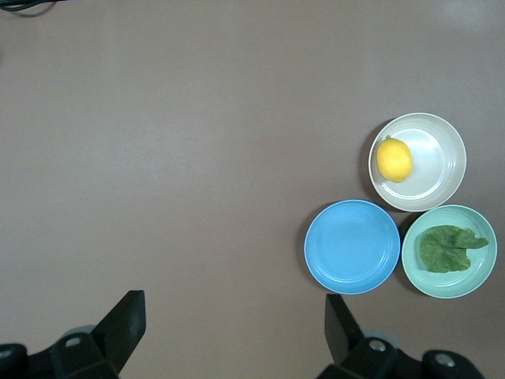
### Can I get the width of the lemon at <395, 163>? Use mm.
Around 67 millimetres, I'd say.

